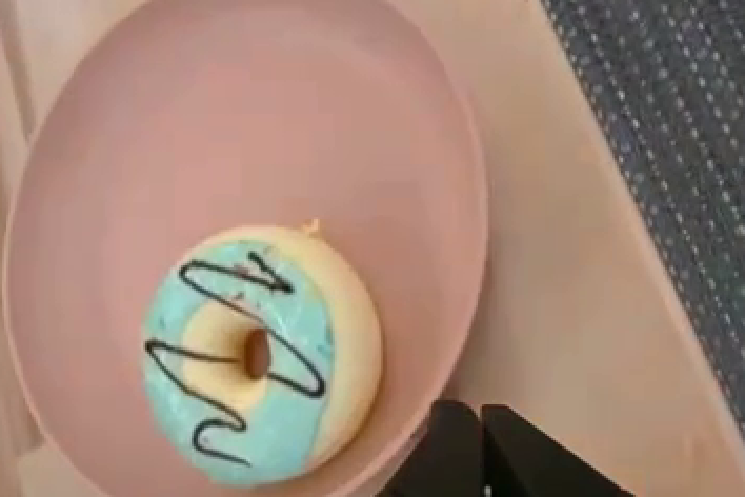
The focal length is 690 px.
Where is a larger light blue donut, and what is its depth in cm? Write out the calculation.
Pixel: (249, 451)
Endpoints: (237, 241), (237, 485)
Size in pixels = 485 - 241 = 244 px
Actual size ≈ 7.5 cm
Distance = focal length × actual size / size in pixels = 690 × 7.5 / 244 = 21.2 cm
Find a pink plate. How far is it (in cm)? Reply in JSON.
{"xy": [264, 106], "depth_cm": 25.1}
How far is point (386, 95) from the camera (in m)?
0.228
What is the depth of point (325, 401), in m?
0.199
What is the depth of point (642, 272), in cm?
20.0
